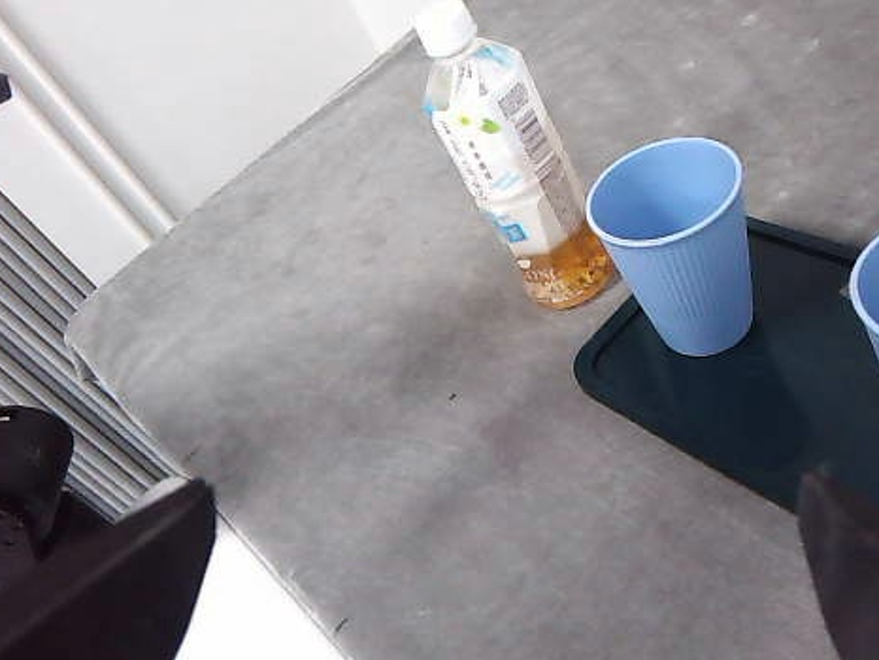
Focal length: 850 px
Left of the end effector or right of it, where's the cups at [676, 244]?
right
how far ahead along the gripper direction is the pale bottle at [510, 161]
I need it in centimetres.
38.6
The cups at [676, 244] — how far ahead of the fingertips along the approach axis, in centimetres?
29.7
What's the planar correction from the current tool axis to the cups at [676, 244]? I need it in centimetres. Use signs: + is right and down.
(8.3, 5.5)
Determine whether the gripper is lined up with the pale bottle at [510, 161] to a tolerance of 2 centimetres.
No.
